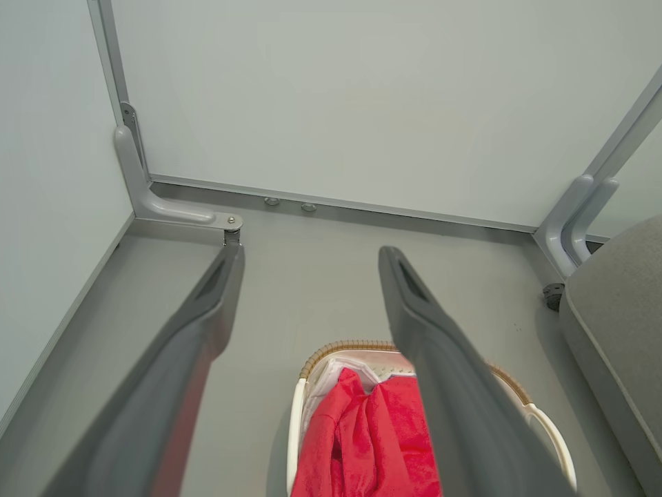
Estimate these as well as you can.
For this image, is the camera closer to point (394, 295) or not, when compared with point (232, 397)?
Yes.
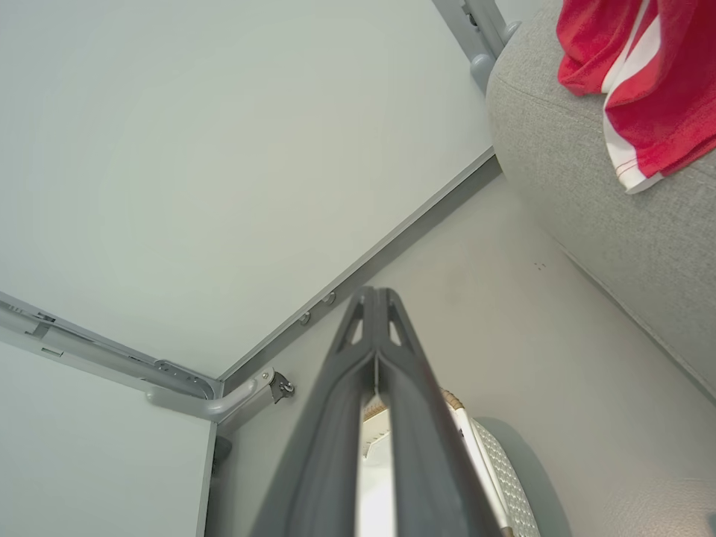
For this image, is the camera closer to point (565, 371) or not, when compared with point (66, 284)?
Yes.
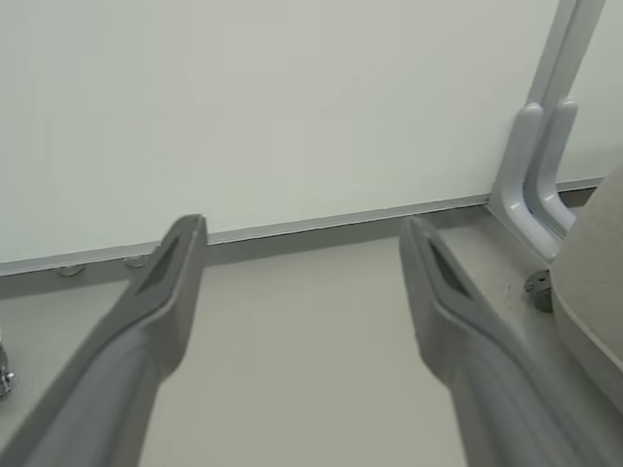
For this image, is the camera closer to point (276, 191) or not, when compared with point (90, 415)?
No.
